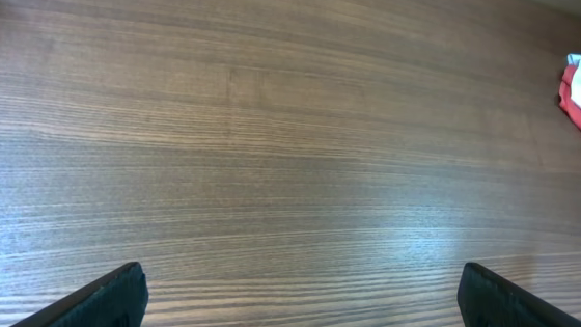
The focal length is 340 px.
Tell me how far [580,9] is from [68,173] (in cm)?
99.0

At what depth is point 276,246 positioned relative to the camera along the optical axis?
31.9 cm

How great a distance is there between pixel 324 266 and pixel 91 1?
35.4cm

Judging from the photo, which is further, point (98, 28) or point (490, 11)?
point (490, 11)

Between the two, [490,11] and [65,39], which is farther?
[490,11]

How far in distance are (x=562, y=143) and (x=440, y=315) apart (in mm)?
397

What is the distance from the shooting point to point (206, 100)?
348 mm

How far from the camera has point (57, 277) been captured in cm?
25.7

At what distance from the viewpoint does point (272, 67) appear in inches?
15.37

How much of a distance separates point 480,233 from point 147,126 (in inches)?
15.71

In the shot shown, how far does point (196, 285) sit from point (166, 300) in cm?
2.5

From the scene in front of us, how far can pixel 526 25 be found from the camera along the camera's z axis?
24.84 inches

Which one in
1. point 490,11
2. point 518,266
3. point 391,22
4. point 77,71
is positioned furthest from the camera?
point 490,11

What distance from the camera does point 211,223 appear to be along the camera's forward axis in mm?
307

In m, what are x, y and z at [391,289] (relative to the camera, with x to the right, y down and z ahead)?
(0.104, 0.129, 0.342)

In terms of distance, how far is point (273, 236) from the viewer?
12.66 inches

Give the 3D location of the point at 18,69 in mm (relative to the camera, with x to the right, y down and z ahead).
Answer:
(-237, -82, 300)

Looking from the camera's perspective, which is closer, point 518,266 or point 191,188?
point 191,188

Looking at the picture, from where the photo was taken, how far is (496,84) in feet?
1.734

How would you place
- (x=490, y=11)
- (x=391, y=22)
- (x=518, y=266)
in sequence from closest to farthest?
(x=518, y=266)
(x=391, y=22)
(x=490, y=11)

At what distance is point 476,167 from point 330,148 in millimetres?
221

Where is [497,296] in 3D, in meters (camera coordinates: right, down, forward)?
(0.048, 0.031, 0.075)

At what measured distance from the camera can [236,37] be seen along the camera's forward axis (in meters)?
0.389
